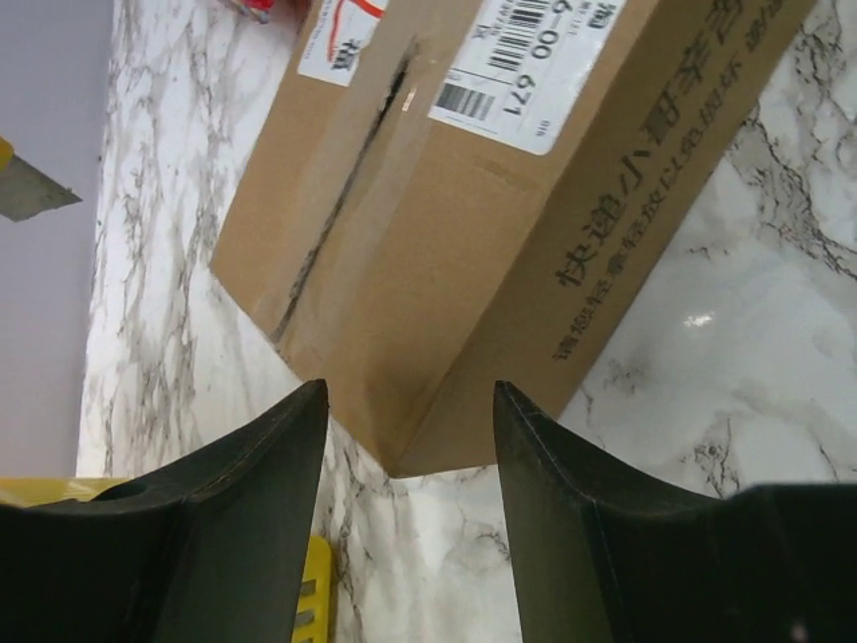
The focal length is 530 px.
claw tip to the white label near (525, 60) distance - 0.099 m
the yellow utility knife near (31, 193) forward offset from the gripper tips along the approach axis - 0.048 m
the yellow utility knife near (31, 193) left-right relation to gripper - left
